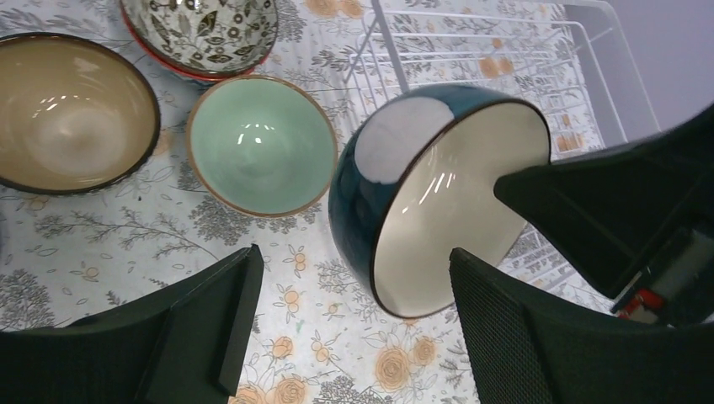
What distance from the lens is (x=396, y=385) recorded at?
360mm

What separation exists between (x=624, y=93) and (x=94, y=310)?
824mm

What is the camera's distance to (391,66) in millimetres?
447

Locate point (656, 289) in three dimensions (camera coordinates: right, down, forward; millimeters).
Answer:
(112, 32, 134)

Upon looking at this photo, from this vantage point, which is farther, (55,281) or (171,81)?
(171,81)

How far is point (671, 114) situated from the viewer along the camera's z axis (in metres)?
0.592

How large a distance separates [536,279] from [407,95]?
1.371 ft

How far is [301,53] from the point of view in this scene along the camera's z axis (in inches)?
15.48

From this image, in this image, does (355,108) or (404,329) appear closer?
(404,329)

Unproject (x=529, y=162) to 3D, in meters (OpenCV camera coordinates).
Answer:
(0.088, -0.022, 0.186)

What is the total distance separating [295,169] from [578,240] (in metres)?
0.243

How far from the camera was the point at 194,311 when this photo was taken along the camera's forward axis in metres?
0.088

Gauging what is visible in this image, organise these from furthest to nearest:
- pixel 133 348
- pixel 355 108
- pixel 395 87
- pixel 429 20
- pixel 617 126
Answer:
1. pixel 617 126
2. pixel 429 20
3. pixel 395 87
4. pixel 355 108
5. pixel 133 348

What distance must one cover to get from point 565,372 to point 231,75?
29.4 centimetres

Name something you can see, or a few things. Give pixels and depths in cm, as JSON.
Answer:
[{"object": "grey floral bowl", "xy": [202, 34], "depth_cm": 32.4}, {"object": "dark brown bowl", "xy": [71, 114], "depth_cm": 28.1}, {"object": "mint green bowl", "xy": [262, 143], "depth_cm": 34.9}, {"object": "teal bowl", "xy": [371, 194], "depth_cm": 13.4}]

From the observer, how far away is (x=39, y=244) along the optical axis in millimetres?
260

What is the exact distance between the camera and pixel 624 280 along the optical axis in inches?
5.89

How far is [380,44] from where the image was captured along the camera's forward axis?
1.466 feet
